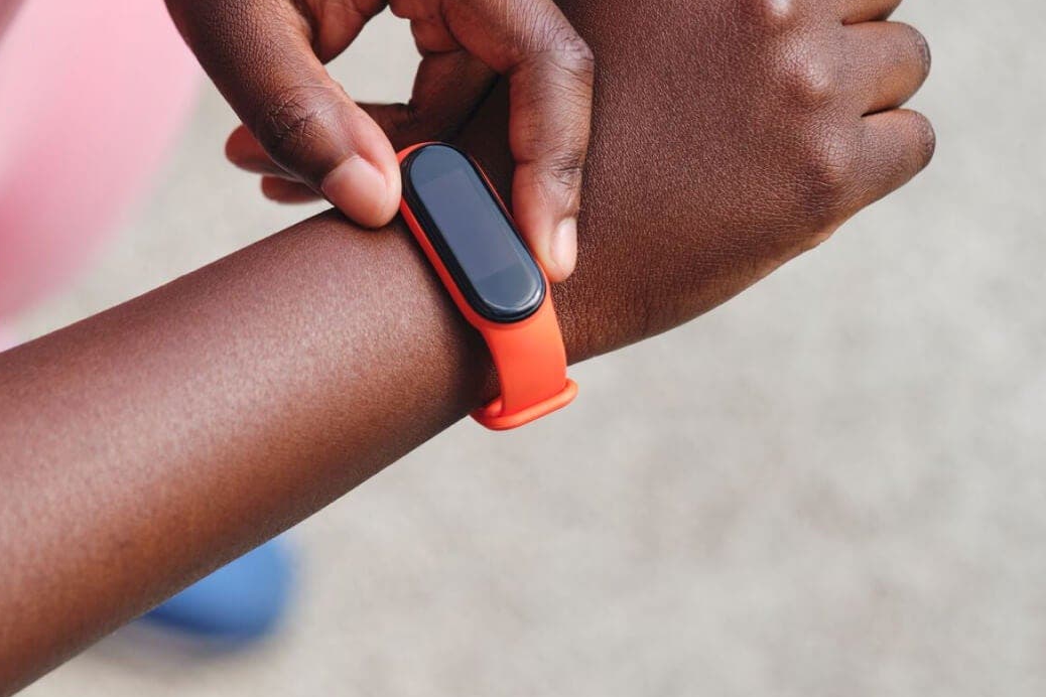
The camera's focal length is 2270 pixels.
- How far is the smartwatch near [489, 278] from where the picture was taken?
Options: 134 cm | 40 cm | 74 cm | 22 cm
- 40 cm
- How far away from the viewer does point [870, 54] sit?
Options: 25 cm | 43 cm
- 43 cm
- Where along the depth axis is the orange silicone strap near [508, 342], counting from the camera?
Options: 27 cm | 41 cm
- 41 cm
